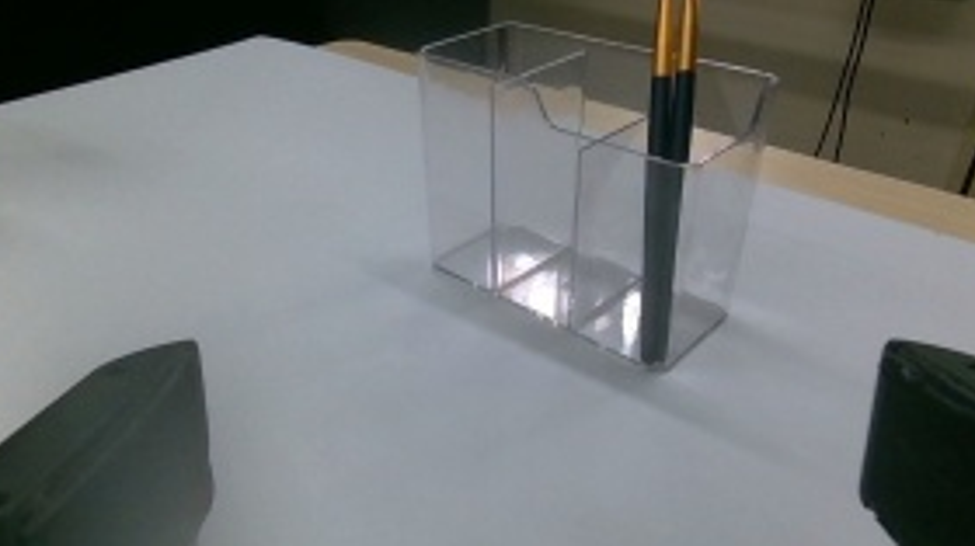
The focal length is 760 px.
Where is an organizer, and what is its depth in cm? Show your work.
Pixel: (544, 175)
Edge pixels: (425, 162), (746, 227)
Span in the image = √((746 − 425)² + (227 − 162)²) = 328 px
Real span ≈ 13.3 cm
Distance = focal length × real span ÷ span in the image = 760 × 13.3 ÷ 328 = 30.8 cm
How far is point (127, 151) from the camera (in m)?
0.481
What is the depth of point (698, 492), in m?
0.239
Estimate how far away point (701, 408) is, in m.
0.272
